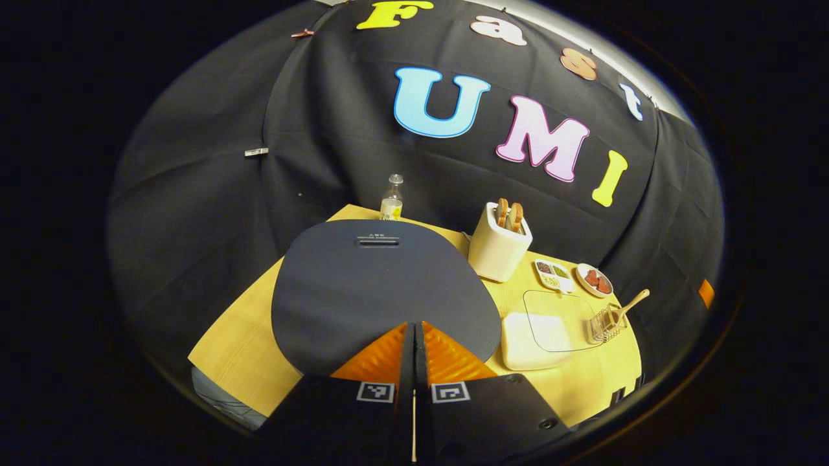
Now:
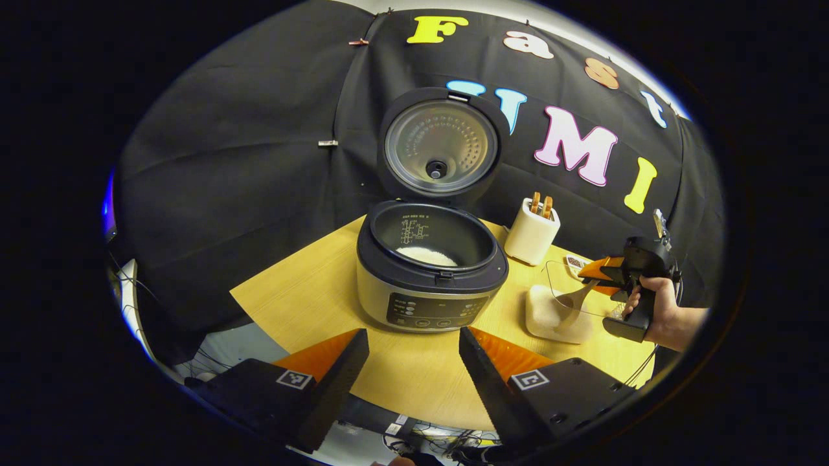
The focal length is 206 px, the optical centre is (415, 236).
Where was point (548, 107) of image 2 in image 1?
[514, 97]
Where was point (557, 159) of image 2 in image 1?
[522, 154]
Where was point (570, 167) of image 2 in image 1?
[536, 162]
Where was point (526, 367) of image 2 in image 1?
on the gripper
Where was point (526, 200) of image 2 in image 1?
[489, 206]
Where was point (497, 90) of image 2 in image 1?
[456, 78]
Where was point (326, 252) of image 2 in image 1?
[263, 302]
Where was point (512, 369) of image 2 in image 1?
on the gripper
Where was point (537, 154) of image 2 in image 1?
[500, 149]
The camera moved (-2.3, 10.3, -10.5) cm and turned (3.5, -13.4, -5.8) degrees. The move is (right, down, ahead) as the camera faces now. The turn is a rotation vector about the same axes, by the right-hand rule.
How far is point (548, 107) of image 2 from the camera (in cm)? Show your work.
In image 1: (514, 97)
Lens distortion: too large to triangulate
Depth ≈ 54.9 cm
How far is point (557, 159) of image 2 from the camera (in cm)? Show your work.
In image 1: (522, 154)
Lens distortion: too large to triangulate
Depth ≈ 63.6 cm
